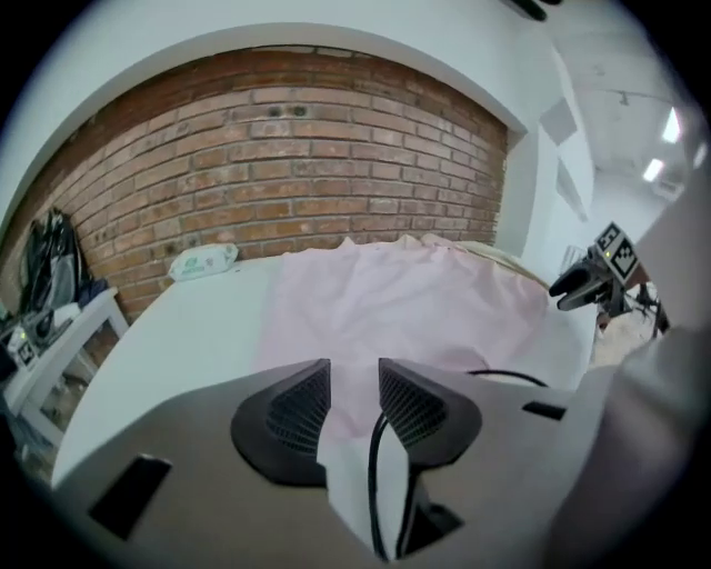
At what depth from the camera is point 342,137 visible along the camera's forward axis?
1.360 feet

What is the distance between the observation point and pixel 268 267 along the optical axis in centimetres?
39.8

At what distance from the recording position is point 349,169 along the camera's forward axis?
0.47 m

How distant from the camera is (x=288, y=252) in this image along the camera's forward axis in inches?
20.02

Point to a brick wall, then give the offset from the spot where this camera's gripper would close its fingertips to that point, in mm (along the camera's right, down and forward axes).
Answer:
(290, 157), offset (-195, -404, 287)

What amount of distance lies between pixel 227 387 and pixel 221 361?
13.7 cm

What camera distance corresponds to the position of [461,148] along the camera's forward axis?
53.9 cm

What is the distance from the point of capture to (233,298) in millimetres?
269

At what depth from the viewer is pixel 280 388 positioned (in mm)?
69

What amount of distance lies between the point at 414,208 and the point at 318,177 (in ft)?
1.21

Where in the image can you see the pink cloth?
[389,300]

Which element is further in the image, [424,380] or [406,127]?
[406,127]

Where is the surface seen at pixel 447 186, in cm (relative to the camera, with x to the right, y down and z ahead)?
(38.0, -39.4, 59.8)

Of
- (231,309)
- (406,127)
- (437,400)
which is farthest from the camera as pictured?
(406,127)

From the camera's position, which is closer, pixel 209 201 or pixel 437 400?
pixel 437 400

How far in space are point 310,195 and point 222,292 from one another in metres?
0.36

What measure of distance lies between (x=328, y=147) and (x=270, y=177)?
0.19 m

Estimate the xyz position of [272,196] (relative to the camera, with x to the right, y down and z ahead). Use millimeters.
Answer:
(-242, -244, 427)

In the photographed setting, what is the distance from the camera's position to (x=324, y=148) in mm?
416
